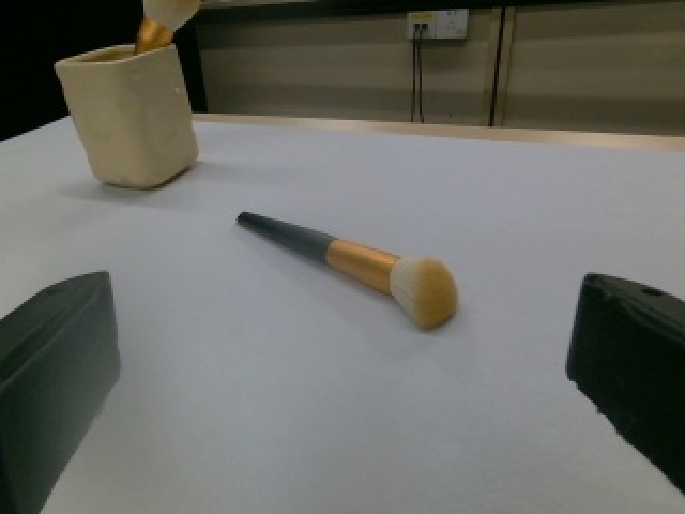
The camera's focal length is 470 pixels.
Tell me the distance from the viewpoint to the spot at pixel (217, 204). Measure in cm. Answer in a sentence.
In this image, the depth of the spot at pixel (217, 204) is roughly 36.3 cm.
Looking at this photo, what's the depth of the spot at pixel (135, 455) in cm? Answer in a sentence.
Along the camera's viewing axis, the spot at pixel (135, 455) is 17.7 cm out.
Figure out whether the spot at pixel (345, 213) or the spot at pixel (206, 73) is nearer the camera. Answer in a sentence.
The nearer to the camera, of the spot at pixel (206, 73) and the spot at pixel (345, 213), is the spot at pixel (345, 213).
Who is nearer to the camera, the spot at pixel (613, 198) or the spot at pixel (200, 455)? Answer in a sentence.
In this photo, of the spot at pixel (613, 198) and the spot at pixel (200, 455), the one closer to the camera is the spot at pixel (200, 455).
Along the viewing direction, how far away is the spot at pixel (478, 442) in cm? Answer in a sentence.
The camera is separated from the spot at pixel (478, 442) by 17.7 cm.
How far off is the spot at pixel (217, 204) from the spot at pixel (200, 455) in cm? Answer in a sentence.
Measured point to point, the spot at pixel (200, 455) and the spot at pixel (217, 204) are 22.6 cm apart.
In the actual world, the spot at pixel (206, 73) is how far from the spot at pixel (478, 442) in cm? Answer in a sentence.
Measured point to point, the spot at pixel (206, 73) and the spot at pixel (478, 442) are 180.7 cm apart.
